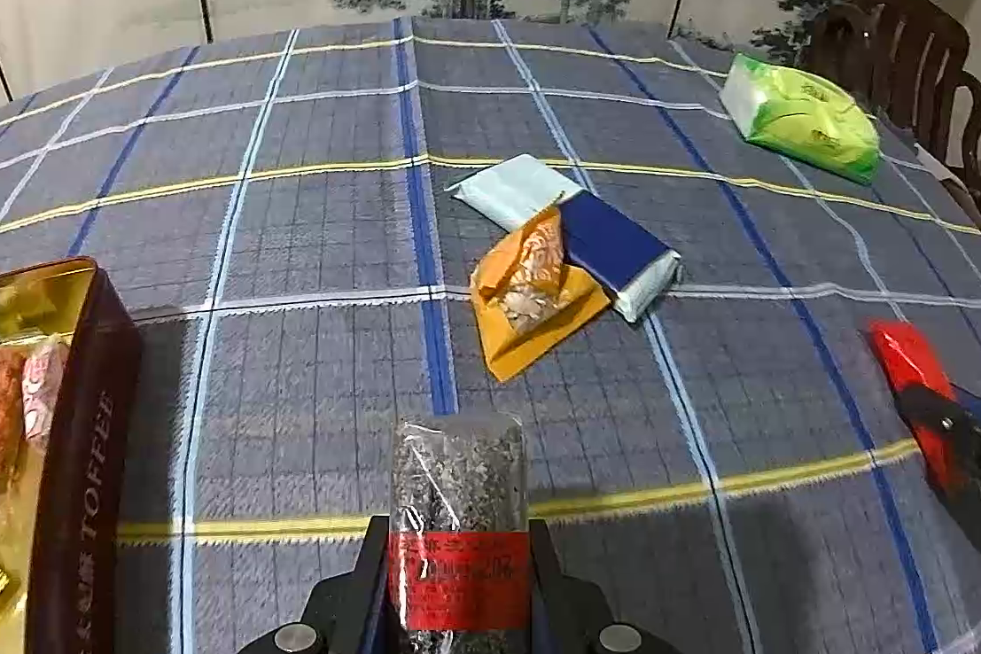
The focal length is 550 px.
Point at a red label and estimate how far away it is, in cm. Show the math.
Pixel: (446, 579)
Edges: (390, 581), (529, 581)
Apparent size = 529 - 390 = 139 px
Actual size ~ 2.4 cm
Distance from the camera = focal length * actual size / apparent size = 550 * 2.4 / 139 = 9.5 cm
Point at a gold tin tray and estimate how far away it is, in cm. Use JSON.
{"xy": [62, 539], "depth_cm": 13.7}
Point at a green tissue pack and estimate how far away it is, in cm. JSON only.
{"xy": [800, 115], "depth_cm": 33.5}
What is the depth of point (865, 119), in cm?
34.1
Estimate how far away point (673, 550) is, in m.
0.188
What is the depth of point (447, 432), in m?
0.103
